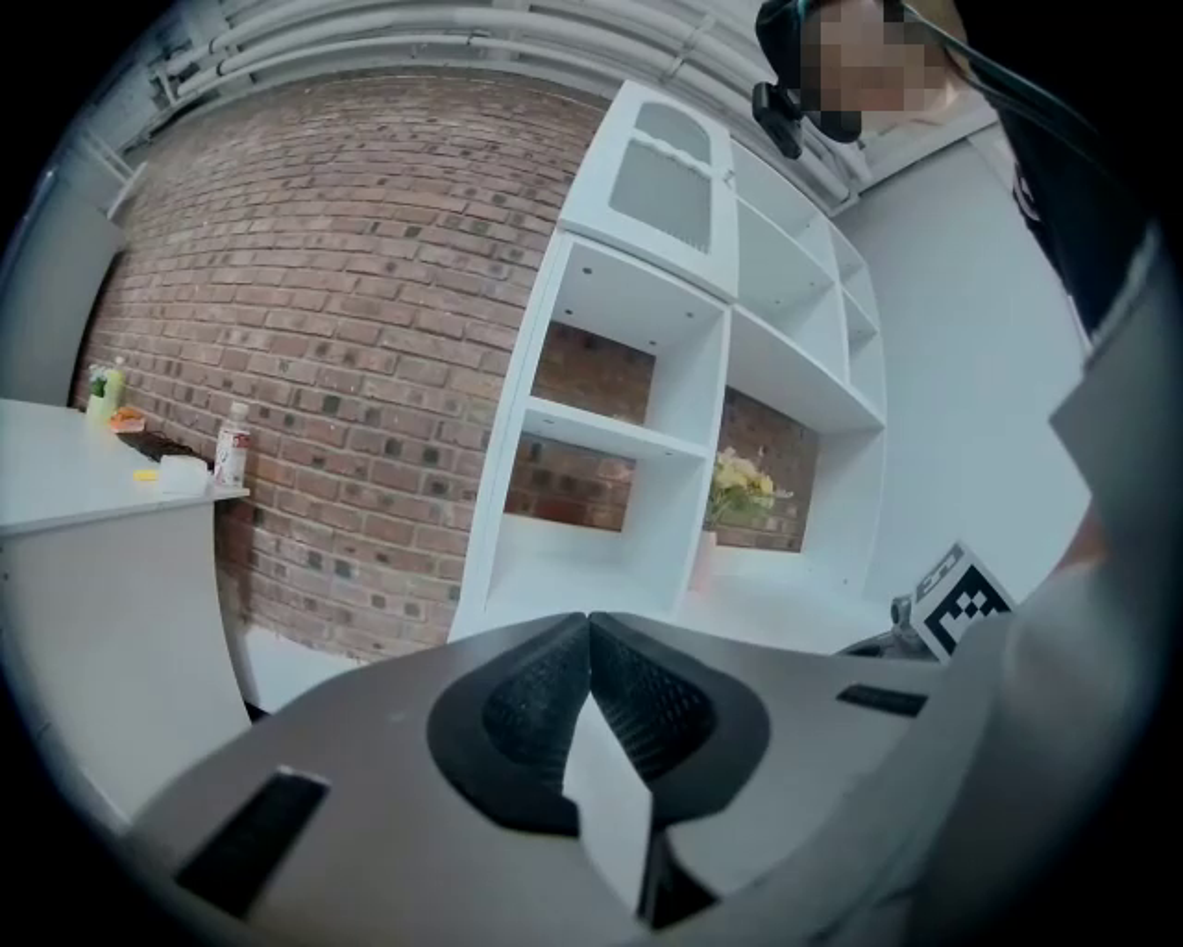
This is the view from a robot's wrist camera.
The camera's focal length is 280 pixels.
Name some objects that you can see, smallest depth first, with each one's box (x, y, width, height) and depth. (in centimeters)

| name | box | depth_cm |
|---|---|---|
| white shelving cabinet | [453, 83, 434, 557] | 33.8 |
| pink vase | [689, 531, 28, 61] | 52.1 |
| yellow flower bouquet | [704, 448, 74, 83] | 52.9 |

